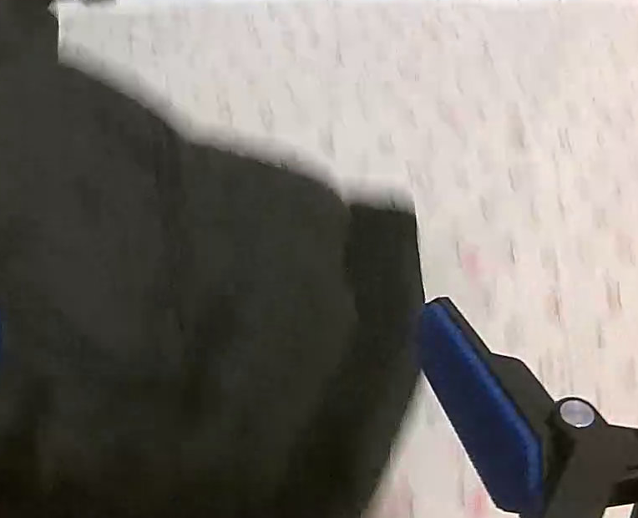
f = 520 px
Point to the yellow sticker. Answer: Not in this picture
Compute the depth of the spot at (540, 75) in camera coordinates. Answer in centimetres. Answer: 44.5 cm
